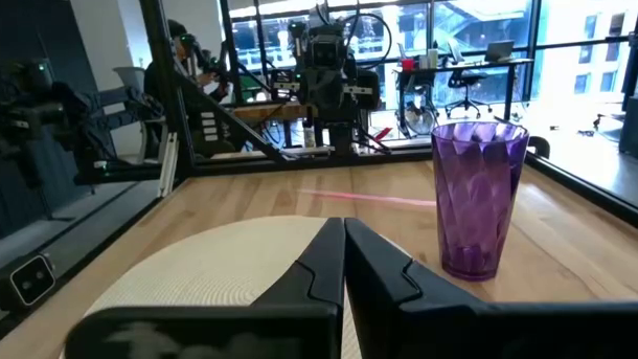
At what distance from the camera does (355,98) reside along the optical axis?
1.964 feet

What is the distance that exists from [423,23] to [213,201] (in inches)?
178.82

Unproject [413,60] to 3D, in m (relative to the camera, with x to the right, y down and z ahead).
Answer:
(1.193, -1.503, 4.282)

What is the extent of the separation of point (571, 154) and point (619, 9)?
226.8 cm

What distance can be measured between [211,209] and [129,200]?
2.92m

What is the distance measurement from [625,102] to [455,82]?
178.3 cm

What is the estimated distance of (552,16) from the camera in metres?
4.21

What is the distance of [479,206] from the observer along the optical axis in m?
0.33

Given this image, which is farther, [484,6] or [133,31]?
[484,6]

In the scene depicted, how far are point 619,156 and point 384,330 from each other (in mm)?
3938

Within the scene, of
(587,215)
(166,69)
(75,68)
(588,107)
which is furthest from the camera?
(588,107)

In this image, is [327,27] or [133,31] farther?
[133,31]

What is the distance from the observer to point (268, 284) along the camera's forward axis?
38.8 cm

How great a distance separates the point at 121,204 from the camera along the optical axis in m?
3.01

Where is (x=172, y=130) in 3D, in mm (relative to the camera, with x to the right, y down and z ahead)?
(-321, -107, 740)

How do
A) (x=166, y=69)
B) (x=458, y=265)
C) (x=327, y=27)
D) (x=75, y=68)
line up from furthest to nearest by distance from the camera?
(x=75, y=68) > (x=166, y=69) > (x=327, y=27) > (x=458, y=265)

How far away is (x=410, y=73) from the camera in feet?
14.06

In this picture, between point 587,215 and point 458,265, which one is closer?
point 458,265

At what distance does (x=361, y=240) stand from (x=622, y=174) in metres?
3.47

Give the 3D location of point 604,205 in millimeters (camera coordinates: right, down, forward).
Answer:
(405, 37, 481)

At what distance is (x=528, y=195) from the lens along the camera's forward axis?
54.7 cm

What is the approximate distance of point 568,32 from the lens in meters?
4.20

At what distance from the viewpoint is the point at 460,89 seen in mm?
4502
